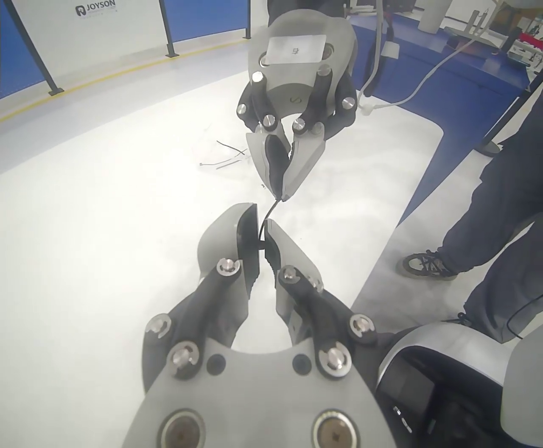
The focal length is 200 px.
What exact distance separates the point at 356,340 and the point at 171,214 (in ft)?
0.995

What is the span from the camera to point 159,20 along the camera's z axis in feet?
7.352

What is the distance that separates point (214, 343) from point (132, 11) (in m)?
3.396

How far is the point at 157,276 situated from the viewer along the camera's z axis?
253 millimetres

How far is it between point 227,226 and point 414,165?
18.55 inches

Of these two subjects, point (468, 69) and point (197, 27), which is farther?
point (197, 27)

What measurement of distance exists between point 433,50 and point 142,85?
2542 millimetres

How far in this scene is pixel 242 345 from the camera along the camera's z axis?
8.40 inches

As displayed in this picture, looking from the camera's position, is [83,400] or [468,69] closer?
[83,400]

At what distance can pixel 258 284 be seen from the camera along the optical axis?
254 mm

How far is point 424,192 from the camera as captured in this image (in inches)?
28.02

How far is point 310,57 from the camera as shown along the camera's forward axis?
130mm

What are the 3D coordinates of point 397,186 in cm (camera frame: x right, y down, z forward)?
(25.1, -6.9, 37.3)

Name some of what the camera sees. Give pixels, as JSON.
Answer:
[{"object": "thin black plastic zip tie", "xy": [271, 210]}]

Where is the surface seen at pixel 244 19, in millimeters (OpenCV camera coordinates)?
(-298, -3139, 2935)

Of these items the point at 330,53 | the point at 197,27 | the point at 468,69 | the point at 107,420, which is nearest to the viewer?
the point at 330,53

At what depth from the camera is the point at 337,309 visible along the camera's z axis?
0.077 meters

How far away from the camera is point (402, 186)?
1.227 ft
